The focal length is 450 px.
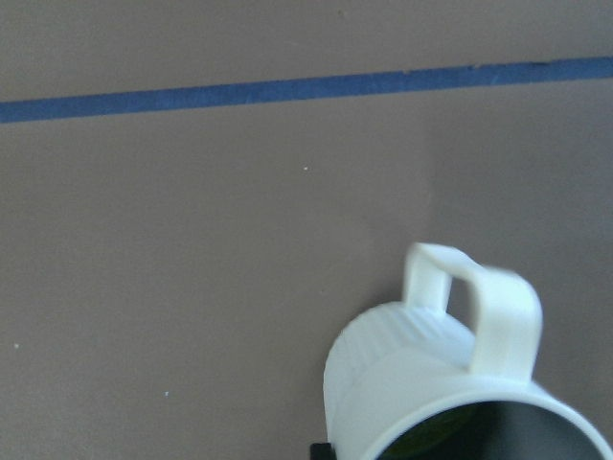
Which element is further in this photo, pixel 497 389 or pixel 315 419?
pixel 315 419

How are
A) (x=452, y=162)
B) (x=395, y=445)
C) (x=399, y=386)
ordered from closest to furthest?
(x=399, y=386) < (x=395, y=445) < (x=452, y=162)

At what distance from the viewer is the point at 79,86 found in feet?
0.69

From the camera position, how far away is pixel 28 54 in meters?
0.21

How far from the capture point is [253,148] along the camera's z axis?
212 mm

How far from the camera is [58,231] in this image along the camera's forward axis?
0.705 feet

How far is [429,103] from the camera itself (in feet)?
0.69

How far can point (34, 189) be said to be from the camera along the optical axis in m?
0.21

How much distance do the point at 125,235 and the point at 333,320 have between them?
0.357 ft

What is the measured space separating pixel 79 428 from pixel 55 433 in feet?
0.04

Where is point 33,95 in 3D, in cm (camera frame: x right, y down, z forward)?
(-13.0, -6.5, 21.1)

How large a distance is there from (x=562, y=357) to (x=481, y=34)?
6.32 inches

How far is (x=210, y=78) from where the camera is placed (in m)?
0.21

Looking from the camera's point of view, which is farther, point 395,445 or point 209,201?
point 209,201

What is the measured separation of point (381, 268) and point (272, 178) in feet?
0.22

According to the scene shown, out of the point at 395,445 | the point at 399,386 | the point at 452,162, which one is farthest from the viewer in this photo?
the point at 452,162

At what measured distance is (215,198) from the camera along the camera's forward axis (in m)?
0.21

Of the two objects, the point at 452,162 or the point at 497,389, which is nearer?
the point at 497,389

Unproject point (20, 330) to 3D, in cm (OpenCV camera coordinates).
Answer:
(-14.1, 4.8, 21.8)

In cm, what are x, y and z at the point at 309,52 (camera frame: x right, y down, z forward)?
(0.1, -8.5, 20.9)

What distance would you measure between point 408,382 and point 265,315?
0.09 metres

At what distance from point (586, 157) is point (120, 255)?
0.23 metres

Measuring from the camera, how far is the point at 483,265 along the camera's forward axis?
0.21m
